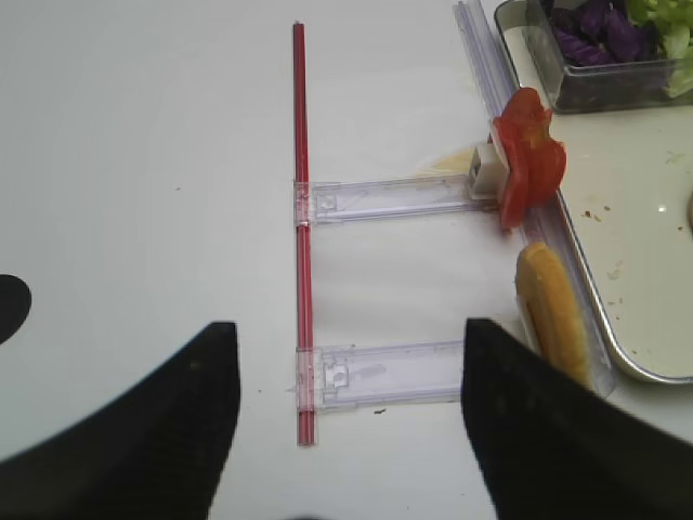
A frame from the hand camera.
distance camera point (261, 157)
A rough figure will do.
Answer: 44 centimeters
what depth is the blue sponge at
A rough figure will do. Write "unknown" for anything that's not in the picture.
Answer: unknown
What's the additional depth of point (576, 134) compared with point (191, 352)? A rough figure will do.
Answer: 33 centimeters
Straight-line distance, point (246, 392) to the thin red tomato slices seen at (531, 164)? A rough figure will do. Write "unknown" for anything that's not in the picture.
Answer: 24 centimeters
